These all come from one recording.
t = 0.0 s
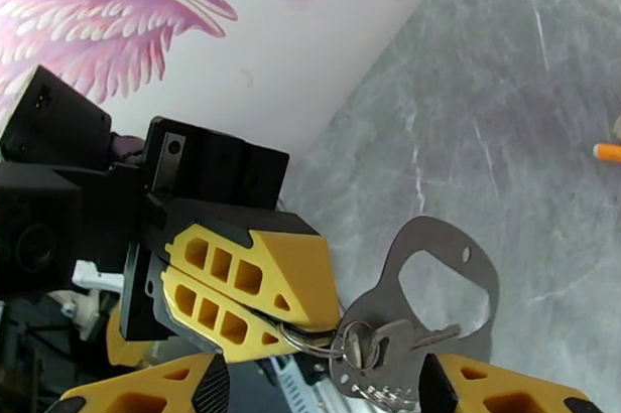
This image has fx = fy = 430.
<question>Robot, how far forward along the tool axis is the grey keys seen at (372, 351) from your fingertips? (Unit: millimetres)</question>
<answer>31 millimeters.</answer>
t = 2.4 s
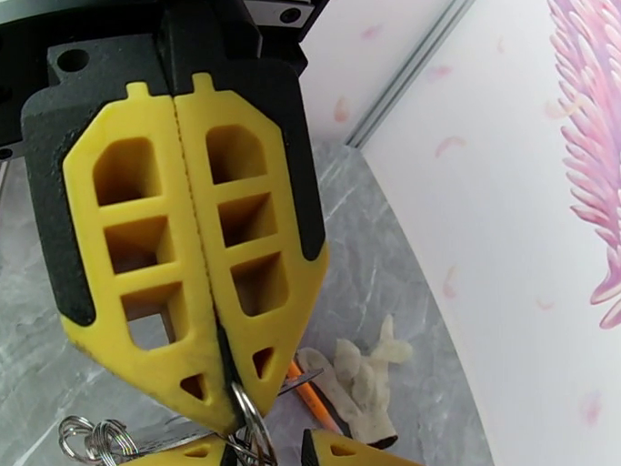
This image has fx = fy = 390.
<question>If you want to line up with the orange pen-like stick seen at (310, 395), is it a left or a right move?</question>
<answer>Right.</answer>
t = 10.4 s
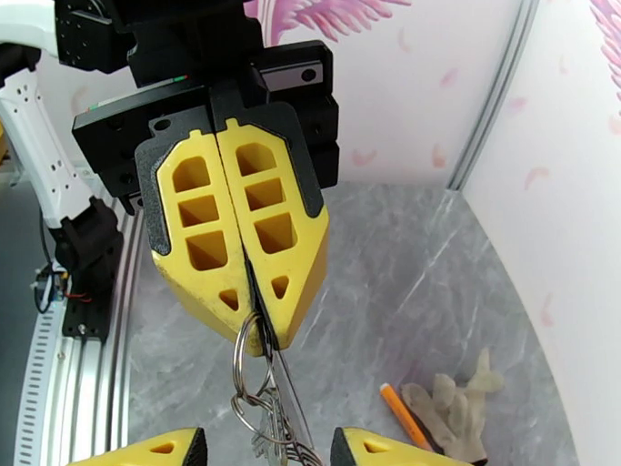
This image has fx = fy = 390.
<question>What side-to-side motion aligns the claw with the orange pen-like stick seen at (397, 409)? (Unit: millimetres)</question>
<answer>Right by 170 millimeters.</answer>
